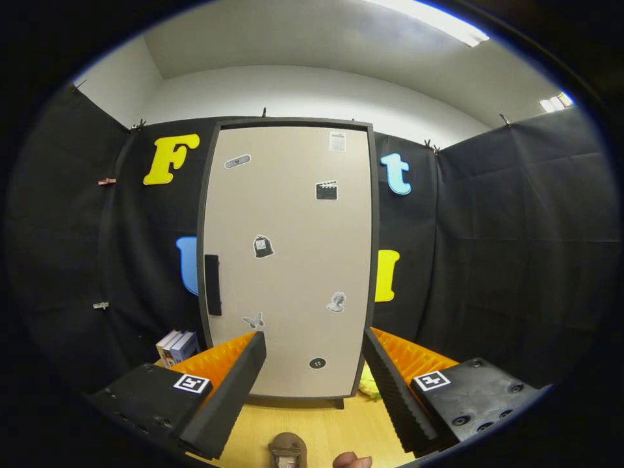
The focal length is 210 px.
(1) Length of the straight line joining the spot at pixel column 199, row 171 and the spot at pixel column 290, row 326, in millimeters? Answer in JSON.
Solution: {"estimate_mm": 859}
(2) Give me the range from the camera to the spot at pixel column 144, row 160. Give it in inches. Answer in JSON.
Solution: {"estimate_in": 31.1}
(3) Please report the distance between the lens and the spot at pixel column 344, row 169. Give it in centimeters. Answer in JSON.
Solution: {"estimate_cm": 43.5}
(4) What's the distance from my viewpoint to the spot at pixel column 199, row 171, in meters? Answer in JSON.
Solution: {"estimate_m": 0.857}
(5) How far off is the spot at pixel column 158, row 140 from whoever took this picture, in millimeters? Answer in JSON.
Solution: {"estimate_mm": 805}
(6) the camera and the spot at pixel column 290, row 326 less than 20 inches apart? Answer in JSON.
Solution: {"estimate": true}
